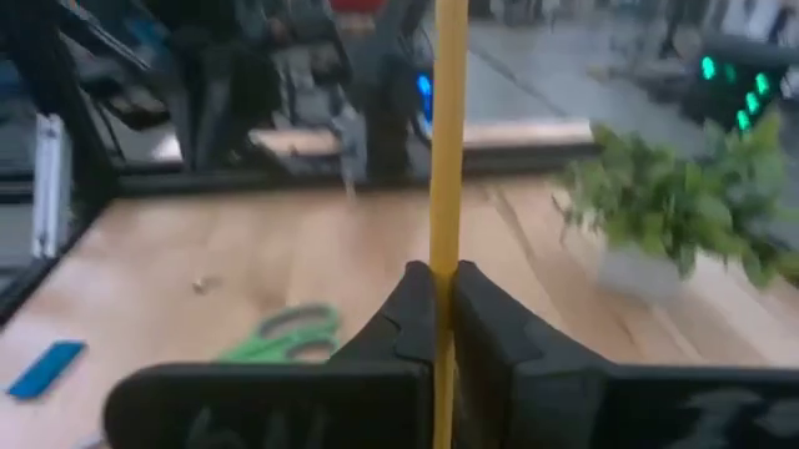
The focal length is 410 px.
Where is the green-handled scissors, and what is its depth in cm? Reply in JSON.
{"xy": [308, 334], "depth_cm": 32.0}
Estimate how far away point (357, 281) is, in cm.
38.3
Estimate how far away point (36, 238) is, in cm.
41.2
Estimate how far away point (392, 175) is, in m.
0.52
